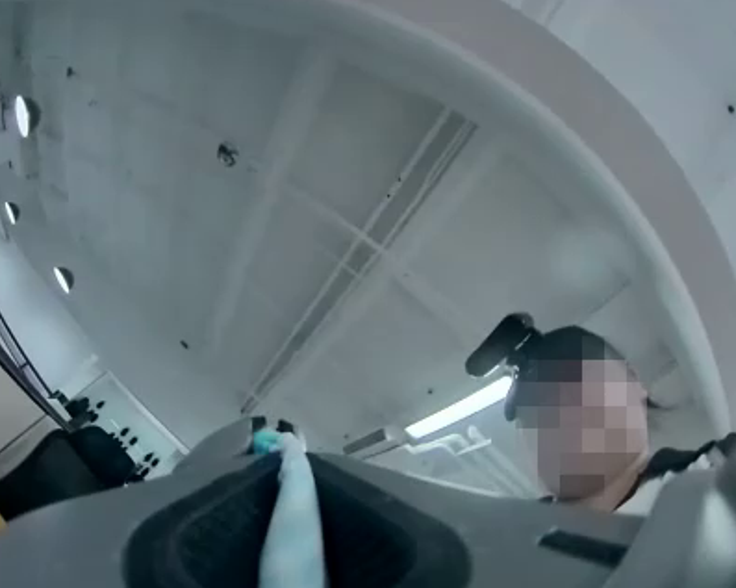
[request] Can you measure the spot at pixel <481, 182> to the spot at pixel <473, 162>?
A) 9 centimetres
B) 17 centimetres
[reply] B
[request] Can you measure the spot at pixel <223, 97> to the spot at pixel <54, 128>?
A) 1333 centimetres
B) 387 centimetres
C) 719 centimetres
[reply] B
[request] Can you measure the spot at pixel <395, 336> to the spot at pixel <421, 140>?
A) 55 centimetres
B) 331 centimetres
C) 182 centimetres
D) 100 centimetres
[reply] C
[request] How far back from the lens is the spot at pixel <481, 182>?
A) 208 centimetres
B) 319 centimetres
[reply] A
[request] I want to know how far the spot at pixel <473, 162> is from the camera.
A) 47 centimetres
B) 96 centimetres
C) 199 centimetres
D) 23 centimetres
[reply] C
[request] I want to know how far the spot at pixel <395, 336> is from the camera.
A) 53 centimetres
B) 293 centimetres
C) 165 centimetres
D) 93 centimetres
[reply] B
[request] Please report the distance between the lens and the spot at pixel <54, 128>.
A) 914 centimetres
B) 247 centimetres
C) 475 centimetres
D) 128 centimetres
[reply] B
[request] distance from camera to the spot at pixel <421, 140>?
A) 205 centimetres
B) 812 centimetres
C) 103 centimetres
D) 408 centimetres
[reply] A
